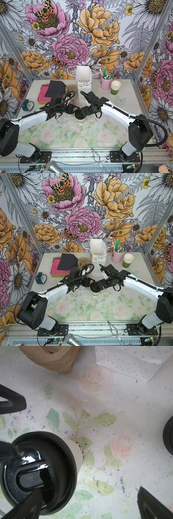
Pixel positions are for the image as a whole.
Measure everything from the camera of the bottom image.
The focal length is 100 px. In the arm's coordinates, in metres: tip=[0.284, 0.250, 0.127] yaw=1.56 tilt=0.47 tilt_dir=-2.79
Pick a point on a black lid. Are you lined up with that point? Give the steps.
Black lid: at (61, 460)
Going straight down, the gripper lands at: (98, 460)
Error right in the picture ~ -0.027 m
Error up in the picture ~ 0.029 m
Picture right, in the arm's axes = (cos(yaw), sin(yaw)) = (cos(1.56), sin(1.56)) = (0.011, 1.000)
Picture up, in the arm's axes = (-sin(yaw), cos(yaw)) = (-1.000, 0.011)
Move = error right * picture right + error up * picture up = -0.027 * (0.011, 1.000) + 0.029 * (-1.000, 0.011) = (-0.029, -0.027) m
Target = tip + move = (0.284, 0.250) + (-0.029, -0.027) = (0.255, 0.223) m
Distance to move = sqrt((-0.029)**2 + (-0.027)**2) = 0.040 m
Lined up (within 0.02 m)? 0.040 >= 0.02, so no
